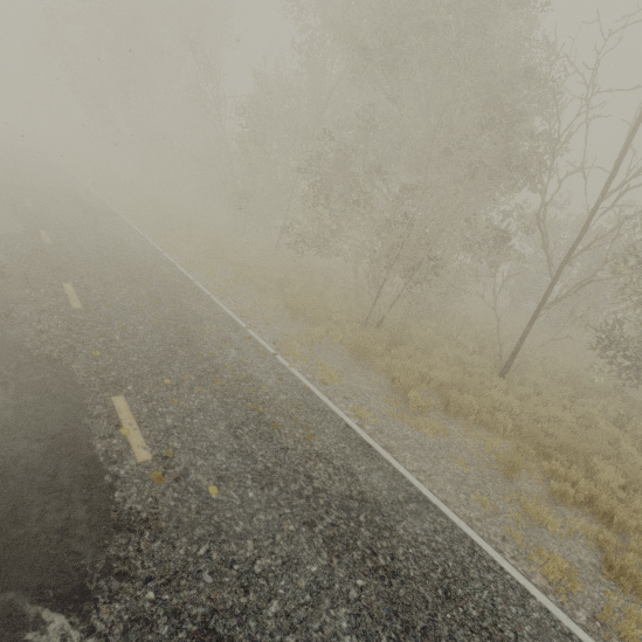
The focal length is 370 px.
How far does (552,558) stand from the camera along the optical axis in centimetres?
520

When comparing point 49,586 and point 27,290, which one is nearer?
point 49,586

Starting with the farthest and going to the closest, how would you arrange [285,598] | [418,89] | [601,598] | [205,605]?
[418,89]
[601,598]
[285,598]
[205,605]

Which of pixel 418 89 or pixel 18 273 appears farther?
pixel 418 89

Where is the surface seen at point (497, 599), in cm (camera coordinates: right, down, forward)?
(213, 335, 438)

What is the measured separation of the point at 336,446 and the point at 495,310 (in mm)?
8270

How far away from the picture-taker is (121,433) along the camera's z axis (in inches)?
206

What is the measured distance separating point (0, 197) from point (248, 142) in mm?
10530

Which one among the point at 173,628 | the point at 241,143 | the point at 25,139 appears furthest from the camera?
the point at 25,139

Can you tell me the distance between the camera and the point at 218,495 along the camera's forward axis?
4.68 m

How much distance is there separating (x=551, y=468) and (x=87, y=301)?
10651 millimetres

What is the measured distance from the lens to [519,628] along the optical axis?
4101 mm

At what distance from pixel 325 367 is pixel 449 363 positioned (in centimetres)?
464

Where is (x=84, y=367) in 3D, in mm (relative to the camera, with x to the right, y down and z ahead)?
(-3942, 788, 6395)

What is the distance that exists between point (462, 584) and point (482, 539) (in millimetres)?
1028

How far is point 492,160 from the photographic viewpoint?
12.5 metres

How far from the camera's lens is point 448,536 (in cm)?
512

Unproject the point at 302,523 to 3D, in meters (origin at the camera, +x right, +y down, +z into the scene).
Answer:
(-0.22, 2.51, 4.61)

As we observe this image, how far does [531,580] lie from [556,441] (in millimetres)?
4414

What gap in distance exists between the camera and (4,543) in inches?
141

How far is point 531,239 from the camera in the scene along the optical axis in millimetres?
21919

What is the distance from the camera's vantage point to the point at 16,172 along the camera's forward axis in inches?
826

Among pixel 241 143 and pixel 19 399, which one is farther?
pixel 241 143
